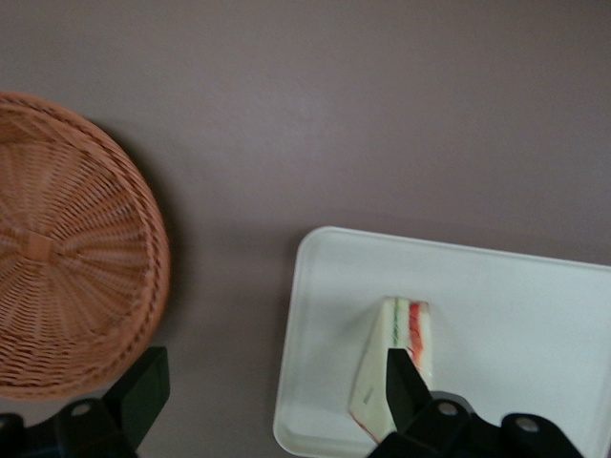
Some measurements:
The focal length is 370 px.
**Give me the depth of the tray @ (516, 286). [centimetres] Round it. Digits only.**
40

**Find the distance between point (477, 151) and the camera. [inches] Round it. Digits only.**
15

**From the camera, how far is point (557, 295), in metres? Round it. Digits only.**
0.40

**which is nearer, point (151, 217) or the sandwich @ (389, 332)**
point (151, 217)

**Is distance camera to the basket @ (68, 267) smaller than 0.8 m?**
Yes.

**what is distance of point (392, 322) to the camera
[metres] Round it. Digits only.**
0.40

